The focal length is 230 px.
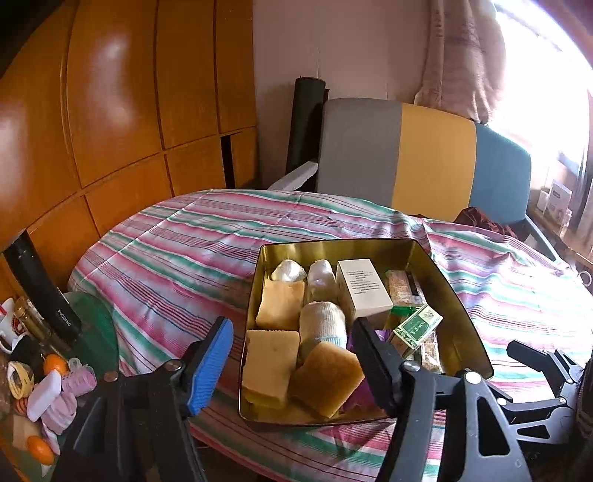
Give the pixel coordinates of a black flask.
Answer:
(40, 285)

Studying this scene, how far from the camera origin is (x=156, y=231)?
1.727 feet

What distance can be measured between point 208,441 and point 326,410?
0.13m

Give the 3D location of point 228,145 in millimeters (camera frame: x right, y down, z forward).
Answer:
(-335, -603, 1077)

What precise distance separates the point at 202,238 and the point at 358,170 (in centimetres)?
78.1

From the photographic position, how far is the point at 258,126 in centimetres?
129.0

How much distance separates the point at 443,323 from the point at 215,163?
1.15 metres

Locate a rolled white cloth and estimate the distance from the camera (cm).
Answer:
[322,322], 24.1 cm

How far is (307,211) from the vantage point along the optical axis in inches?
21.91

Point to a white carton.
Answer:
(363,287)

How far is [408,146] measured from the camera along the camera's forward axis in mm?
816

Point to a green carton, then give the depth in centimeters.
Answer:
(416,326), 21.0 centimeters

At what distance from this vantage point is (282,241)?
0.46 meters

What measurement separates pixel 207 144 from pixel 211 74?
1.255ft

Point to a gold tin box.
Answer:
(460, 315)

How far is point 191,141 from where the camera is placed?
2.817 feet

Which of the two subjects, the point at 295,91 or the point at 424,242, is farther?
the point at 295,91

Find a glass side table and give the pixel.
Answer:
(96, 321)

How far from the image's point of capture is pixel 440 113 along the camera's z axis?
0.70m

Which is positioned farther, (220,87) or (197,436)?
(220,87)

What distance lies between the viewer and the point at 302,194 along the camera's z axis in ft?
1.94

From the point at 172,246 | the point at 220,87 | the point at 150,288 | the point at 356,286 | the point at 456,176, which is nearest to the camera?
the point at 356,286

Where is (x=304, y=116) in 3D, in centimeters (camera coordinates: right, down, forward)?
(6.5, -73.2, 100.5)
